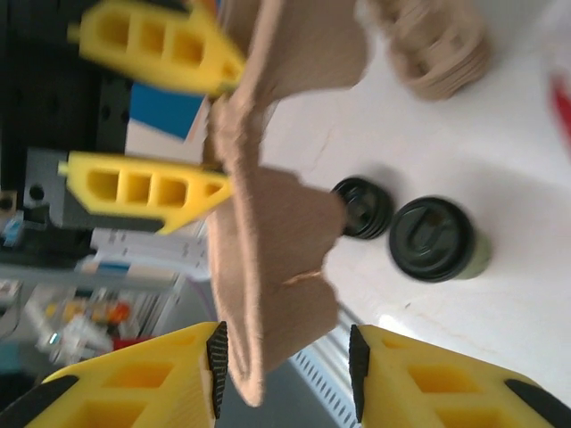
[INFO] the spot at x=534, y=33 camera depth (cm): 42.6
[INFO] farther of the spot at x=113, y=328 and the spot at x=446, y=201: spot at x=113, y=328
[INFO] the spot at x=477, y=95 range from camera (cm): 45.9
